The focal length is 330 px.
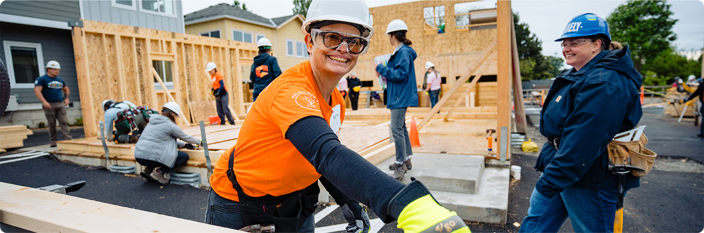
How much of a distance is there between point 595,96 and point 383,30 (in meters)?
16.5

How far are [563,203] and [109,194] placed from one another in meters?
5.80

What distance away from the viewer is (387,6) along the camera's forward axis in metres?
17.8

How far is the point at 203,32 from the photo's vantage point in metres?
20.8

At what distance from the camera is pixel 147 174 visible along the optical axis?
537cm

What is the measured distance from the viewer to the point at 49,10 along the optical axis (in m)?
11.8

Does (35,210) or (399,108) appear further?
(399,108)

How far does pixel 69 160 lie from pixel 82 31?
126 inches

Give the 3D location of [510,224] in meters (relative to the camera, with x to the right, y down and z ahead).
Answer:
(1.72, 1.17, 3.54)

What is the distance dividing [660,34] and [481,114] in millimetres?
38780

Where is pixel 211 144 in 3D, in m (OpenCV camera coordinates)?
(-2.56, 0.52, 5.94)

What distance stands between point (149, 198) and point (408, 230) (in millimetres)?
5145

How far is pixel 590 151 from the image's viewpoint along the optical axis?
6.23ft

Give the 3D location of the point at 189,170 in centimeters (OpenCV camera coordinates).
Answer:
(-280, 92, 559)

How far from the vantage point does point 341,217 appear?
12.7 ft

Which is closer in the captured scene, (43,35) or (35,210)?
(35,210)

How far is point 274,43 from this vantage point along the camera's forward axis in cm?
2275

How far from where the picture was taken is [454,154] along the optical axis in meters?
5.18

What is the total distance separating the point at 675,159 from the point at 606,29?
20.8 ft

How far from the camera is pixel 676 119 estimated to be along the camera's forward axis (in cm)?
1271

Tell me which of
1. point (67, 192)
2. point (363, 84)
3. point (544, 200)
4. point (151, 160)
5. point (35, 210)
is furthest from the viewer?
point (363, 84)

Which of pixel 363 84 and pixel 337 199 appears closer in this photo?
pixel 337 199

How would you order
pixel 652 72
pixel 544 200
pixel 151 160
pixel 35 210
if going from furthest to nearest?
pixel 652 72 → pixel 151 160 → pixel 544 200 → pixel 35 210
